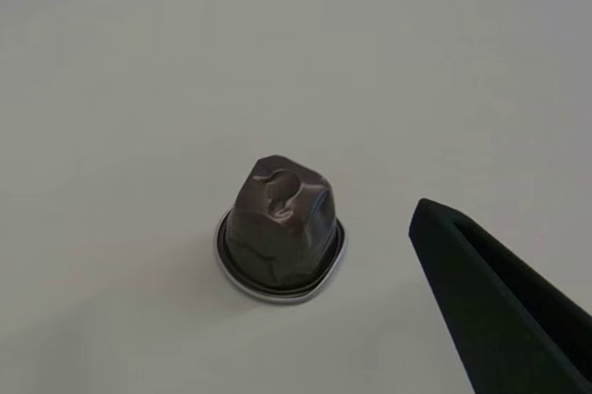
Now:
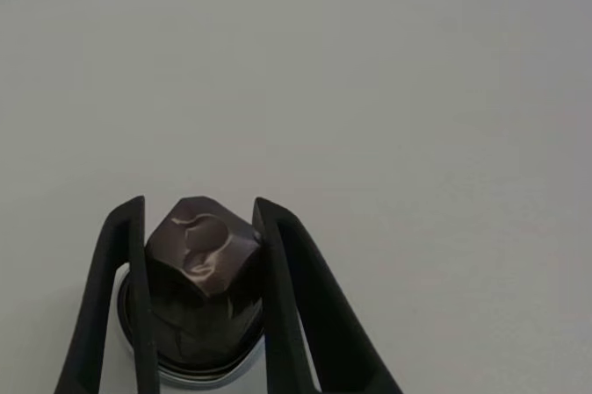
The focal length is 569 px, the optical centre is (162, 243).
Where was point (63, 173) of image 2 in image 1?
[150, 139]
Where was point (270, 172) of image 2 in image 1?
[331, 121]
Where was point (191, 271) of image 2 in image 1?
[275, 215]
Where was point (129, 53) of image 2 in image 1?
[191, 23]
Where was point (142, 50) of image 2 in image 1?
[203, 19]
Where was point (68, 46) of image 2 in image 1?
[135, 23]
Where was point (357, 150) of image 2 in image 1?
[408, 93]
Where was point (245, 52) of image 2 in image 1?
[297, 11]
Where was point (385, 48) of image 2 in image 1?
out of view
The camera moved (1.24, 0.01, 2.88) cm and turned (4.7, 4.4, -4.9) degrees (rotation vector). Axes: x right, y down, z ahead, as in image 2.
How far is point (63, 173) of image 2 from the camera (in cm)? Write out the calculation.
Same point in image 1: (150, 139)
Lens distortion: small
With the camera's turn undone = (150, 139) rotated by (-4.7, -4.4, 4.9) degrees = (113, 184)
Disparity in x = 113 − 63 = 50 px
Pixels from centre = 113 − 162 = -49 px
Depth = (focal length × move right − pixels from centre × move ahead) / disparity = (569 × 1.24 − (-49) × 2.88) / 50 = (705.56 − (-141.12)) / 50 = 846.68 / 50 = 16.9 cm
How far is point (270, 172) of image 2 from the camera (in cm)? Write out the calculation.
Same point in image 1: (331, 121)
Lens distortion: small
With the camera's turn undone = (331, 121) rotated by (-4.7, -4.4, 4.9) degrees = (290, 183)
Disparity in x = 290 − 270 = 20 px
Pixels from centre = 290 − 162 = 128 px
Depth = (focal length × move right − pixels from centre × move ahead) / disparity = (569 × 1.24 − 128 × 2.88) / 20 = (705.56 − 368.64) / 20 = 336.92 / 20 = 16.8 cm
